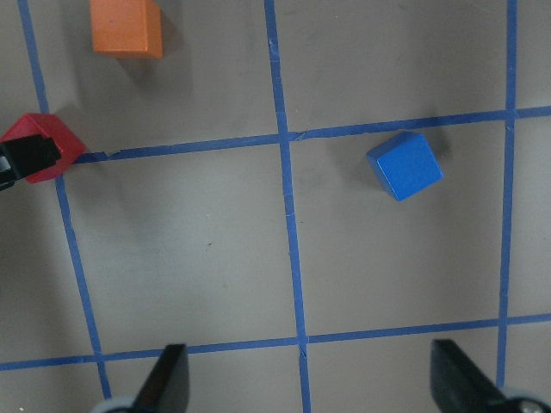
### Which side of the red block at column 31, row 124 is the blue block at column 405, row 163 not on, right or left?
Left.

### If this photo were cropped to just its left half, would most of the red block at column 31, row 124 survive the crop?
Yes.

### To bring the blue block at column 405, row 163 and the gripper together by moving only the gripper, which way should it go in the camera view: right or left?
Right.

